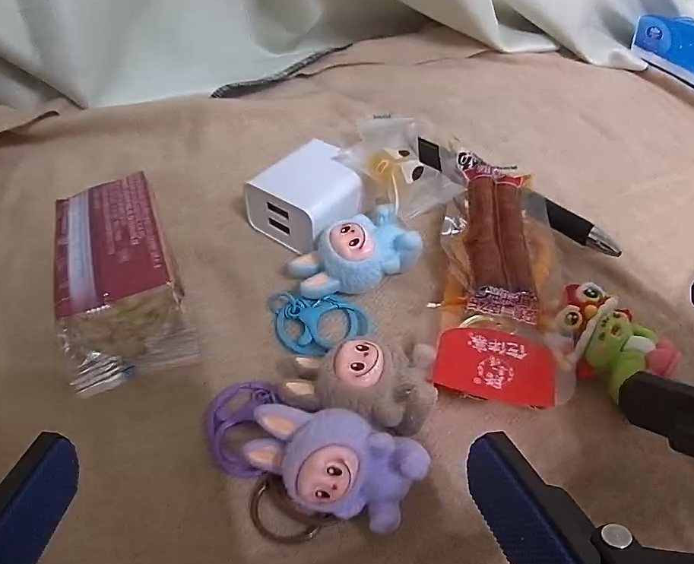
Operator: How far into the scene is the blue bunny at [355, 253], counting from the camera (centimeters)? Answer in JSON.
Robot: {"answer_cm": 16.7}
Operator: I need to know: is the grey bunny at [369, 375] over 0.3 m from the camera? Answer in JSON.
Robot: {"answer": false}
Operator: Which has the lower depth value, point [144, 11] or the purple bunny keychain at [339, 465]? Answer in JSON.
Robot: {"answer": "purple bunny keychain at [339, 465]"}
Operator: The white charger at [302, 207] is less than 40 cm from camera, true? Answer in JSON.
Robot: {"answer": true}
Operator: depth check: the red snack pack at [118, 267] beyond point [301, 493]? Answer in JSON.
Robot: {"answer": true}
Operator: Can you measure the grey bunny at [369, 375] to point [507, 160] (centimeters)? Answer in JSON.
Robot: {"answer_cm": 16.9}
